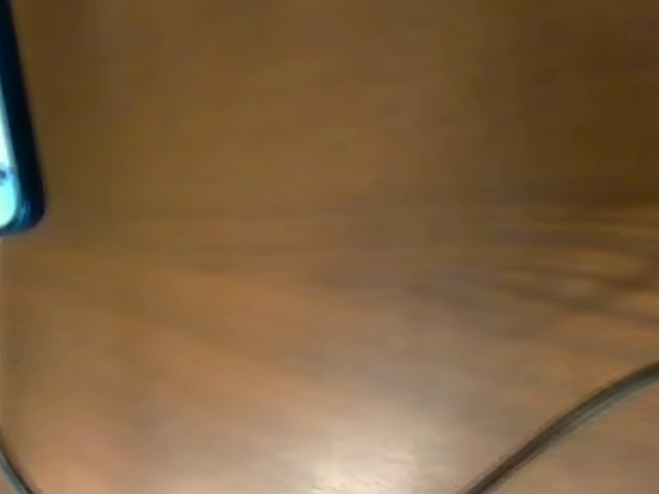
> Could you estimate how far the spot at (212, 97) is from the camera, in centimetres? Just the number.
45.1
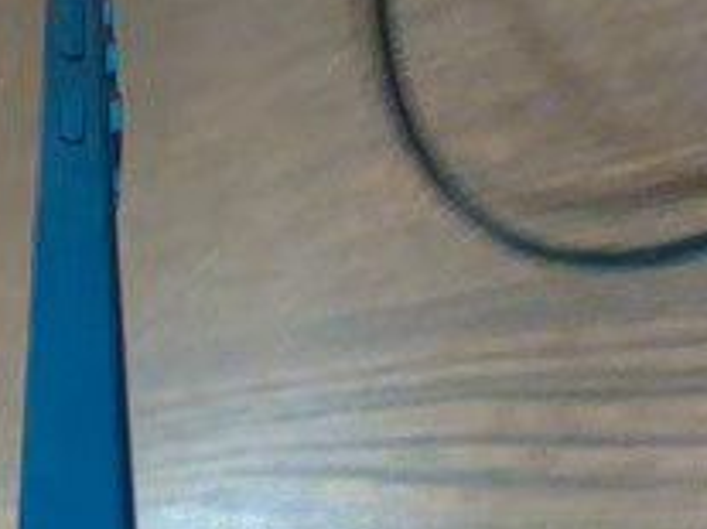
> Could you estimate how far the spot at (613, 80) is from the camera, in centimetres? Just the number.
25.1
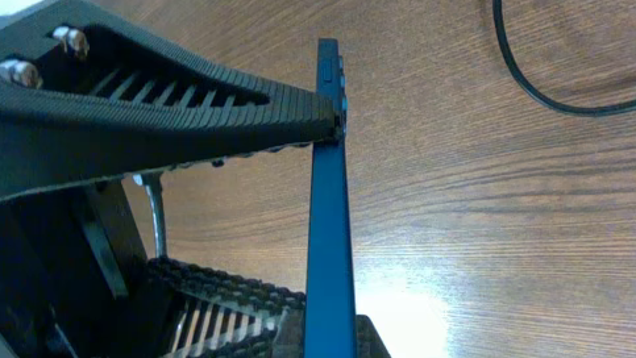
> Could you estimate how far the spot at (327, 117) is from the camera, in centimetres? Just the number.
9.8
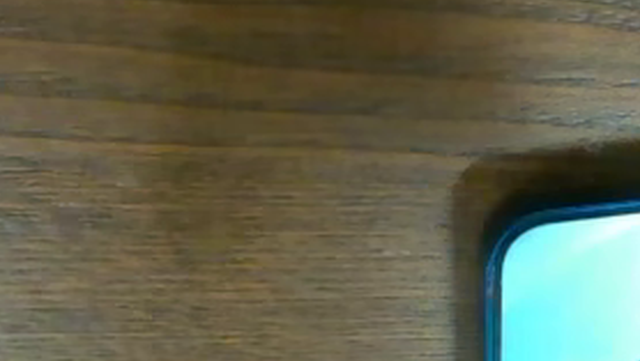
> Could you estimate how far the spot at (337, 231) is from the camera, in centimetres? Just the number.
11.8
